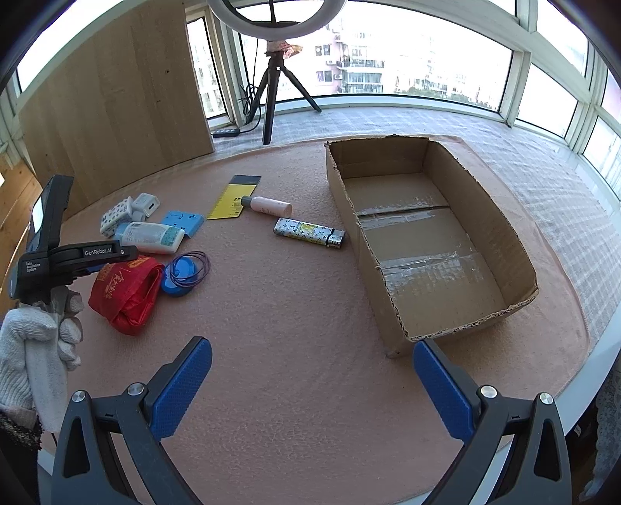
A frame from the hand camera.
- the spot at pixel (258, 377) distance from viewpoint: 7.8 inches
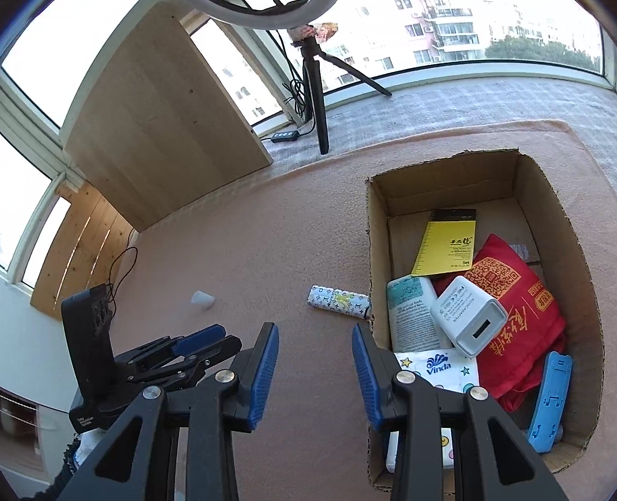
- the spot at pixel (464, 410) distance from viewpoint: 2.2 inches
